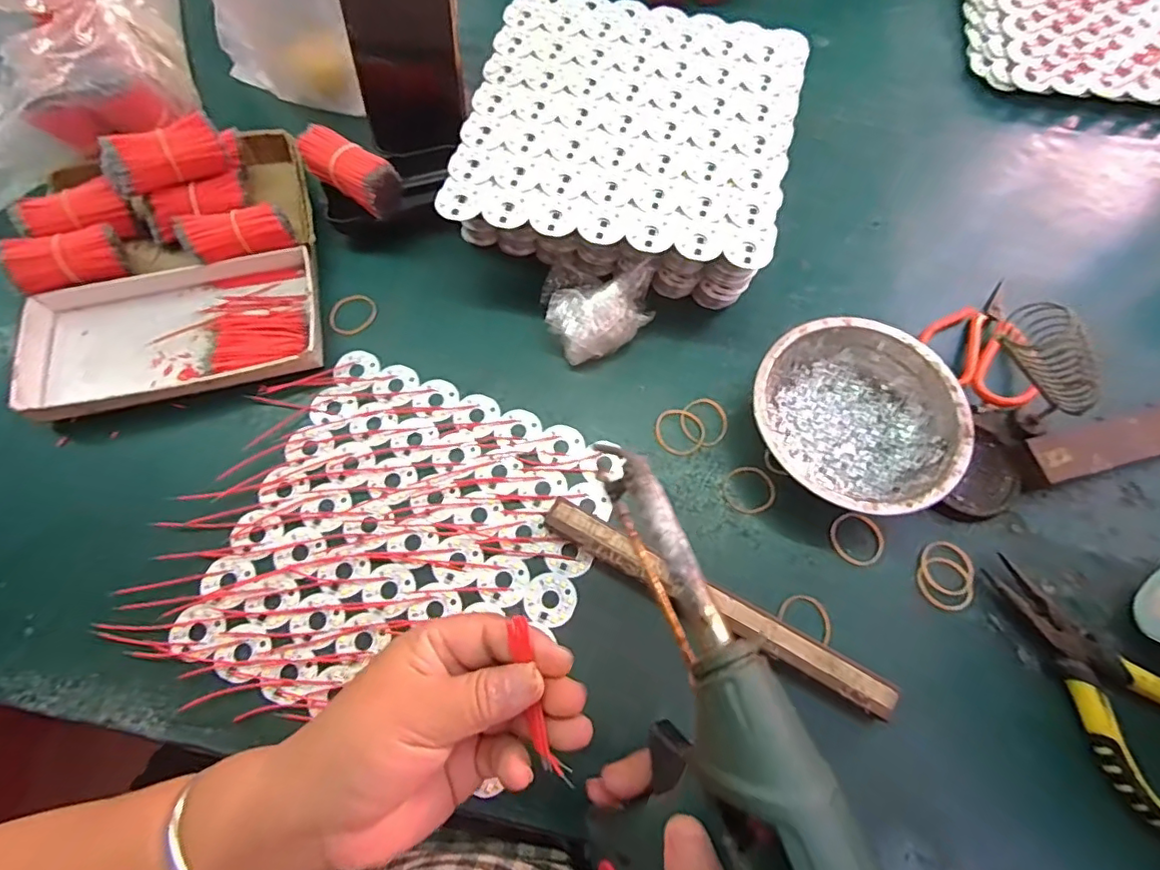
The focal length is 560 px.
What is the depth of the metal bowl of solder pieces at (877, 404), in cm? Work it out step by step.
Opposite edges: (752, 412), (972, 414)
Real span ≈ 14.0 cm
Span in pixels = √((972 - 752)² + (414 - 412)²) = 220 px
Distance from the camera = focal length × real span / span in pixels = 560 × 14.0 / 220 = 35.6 cm
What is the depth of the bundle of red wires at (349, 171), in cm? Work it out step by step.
Opposite edges: (298, 135), (401, 202)
Real span ≈ 8.7 cm
Span in pixels = √((401 - 298)² + (202 - 135)²) = 123 px
Distance from the camera = focal length × real span / span in pixels = 560 × 8.7 / 123 = 39.6 cm
